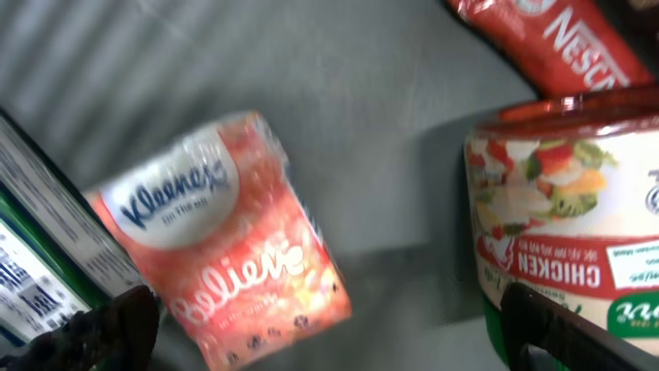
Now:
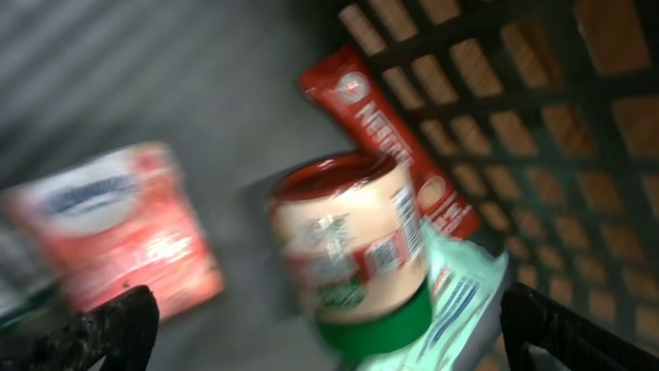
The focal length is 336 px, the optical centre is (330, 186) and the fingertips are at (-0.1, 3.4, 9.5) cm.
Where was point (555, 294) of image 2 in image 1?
out of view
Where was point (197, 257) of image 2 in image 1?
[314, 272]
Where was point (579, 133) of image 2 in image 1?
out of view
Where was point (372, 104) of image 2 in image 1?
[568, 12]
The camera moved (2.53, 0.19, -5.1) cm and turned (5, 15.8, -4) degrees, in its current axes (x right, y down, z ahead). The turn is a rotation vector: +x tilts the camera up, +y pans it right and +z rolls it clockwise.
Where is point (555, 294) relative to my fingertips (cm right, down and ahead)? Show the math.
In image 1: out of view, so can't triangulate
Depth ≈ 22.2 cm
Right of the camera ≈ 15.1 cm
Down from the camera ≈ 7.2 cm
From the fingertips = (right, down, depth) − fingertips = (15.1, 7.2, 22.2) − (-0.1, 3.4, 9.5) = (15.2, 3.8, 12.7) cm
If I closed now, would that point be between the fingertips? no
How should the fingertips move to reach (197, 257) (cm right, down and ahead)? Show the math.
In image 1: (314, 272)
Lens distortion: small
With the camera's turn undone = (314, 272) rotated by (-5, -15.8, 4) degrees = (208, 305)
Shift in y = 305 − 257 = 48 px
Pixels from centre = 305 − 186 = 119 px
Depth = (focal length × move down − pixels from centre × move ahead) / shift = (336 × 0.19 − 119 × (-5.1)) / 48 = (63.84 − (-606.9)) / 48 = 670.74 / 48 = 14.0 cm
Right of the camera = (x − centre x) × depth / focal length = (197 − 330) × 14.0 / 336 = -5.5 cm
Down from the camera = (y − centre y) × depth / focal length = (257 − 186) × 14.0 / 336 = 3.0 cm
From the fingertips = (right, down, depth) − fingertips = (-5.5, 3.0, 14.0) − (-0.1, 3.4, 9.5) = (-5.4, -0.4, 4.5) cm
If I closed now, would that point be between the fingertips? no
